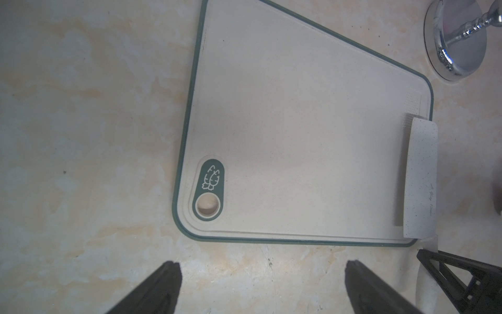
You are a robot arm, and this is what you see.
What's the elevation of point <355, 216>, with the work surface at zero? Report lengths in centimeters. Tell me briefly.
Measured up from the work surface, point <355, 216> is at 0.0 centimetres.
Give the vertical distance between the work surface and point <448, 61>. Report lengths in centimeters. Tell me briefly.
Point <448, 61> is 1.7 centimetres above the work surface.
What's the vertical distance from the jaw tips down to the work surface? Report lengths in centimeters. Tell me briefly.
The fingertips are 11.8 centimetres off the work surface.
